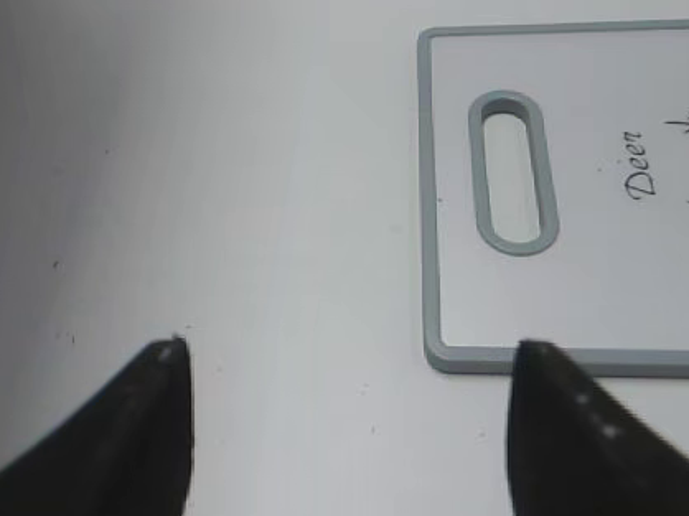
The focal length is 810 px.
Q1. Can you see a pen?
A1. no

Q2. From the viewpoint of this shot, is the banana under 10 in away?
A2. can't see any banana

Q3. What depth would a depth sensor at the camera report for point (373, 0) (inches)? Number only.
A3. 20.1

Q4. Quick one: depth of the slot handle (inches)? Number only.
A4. 16.4

